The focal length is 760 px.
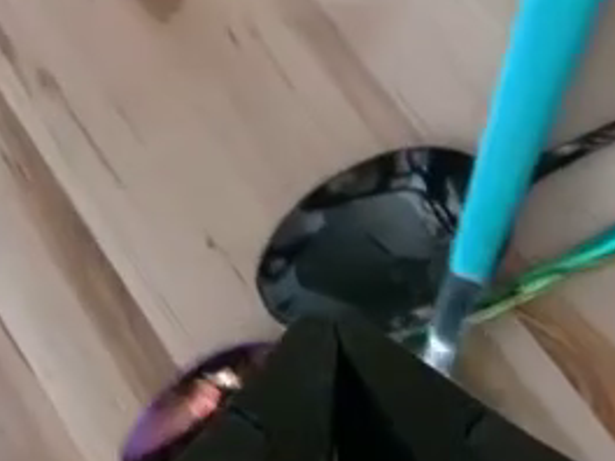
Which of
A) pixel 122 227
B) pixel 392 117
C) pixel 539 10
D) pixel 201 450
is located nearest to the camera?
pixel 201 450

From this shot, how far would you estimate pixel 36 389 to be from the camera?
0.242 metres

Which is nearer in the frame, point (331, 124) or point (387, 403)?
point (387, 403)

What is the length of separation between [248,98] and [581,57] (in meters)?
0.092

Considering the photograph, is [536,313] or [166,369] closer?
[536,313]

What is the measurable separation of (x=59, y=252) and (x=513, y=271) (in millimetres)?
140

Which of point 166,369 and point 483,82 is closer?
point 483,82

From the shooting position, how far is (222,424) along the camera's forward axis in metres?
0.070

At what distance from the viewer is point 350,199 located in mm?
205

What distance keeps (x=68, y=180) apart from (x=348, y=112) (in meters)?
0.094

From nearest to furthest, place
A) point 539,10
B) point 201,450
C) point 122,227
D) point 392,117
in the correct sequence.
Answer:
point 201,450 < point 539,10 < point 392,117 < point 122,227

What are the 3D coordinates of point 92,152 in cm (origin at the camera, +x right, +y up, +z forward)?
(-6.9, 2.5, 23.8)

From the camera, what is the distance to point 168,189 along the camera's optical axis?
0.754 feet

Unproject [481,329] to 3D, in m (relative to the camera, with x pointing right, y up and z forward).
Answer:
(0.045, -0.026, 0.202)

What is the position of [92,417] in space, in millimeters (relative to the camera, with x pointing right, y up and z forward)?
(-68, -59, 236)

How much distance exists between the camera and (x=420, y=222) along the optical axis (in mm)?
199

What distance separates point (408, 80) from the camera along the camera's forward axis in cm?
20.9

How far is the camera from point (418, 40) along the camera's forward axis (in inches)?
8.21

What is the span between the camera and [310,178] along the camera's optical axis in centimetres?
21.7

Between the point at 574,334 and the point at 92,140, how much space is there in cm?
15.3

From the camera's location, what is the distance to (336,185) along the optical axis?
207mm

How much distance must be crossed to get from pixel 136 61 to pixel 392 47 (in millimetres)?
81
